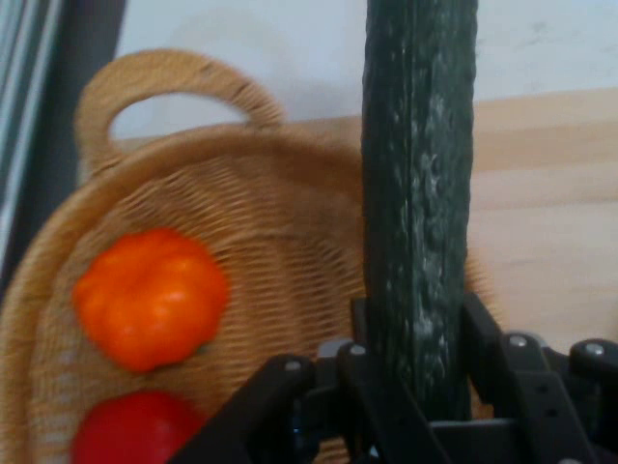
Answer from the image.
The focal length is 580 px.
> Give me the depth of the orange pepper @ (151, 294).
A: 29.3 cm
B: 19.8 cm
A: 29.3 cm
> What depth does the camera see the spot at pixel (49, 276) at?
A: 31.8 cm
B: 69.9 cm
C: 47.2 cm
A: 31.8 cm
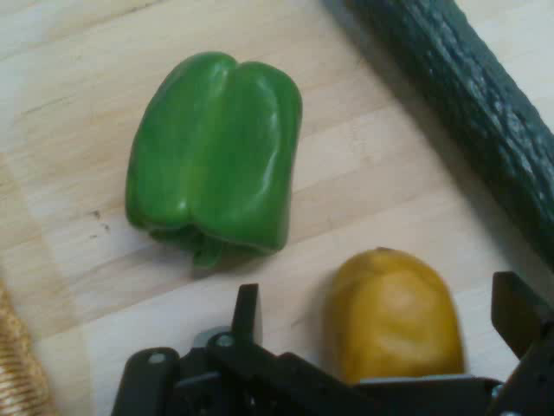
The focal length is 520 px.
> Give me the depth of the yellow fruit @ (395, 315).
A: 4.7 cm
B: 18.5 cm
C: 7.5 cm
D: 11.7 cm
B: 18.5 cm
> What depth does the camera see the green pepper @ (215, 155) at?
A: 48.5 cm
B: 30.8 cm
C: 19.6 cm
D: 12.5 cm
C: 19.6 cm
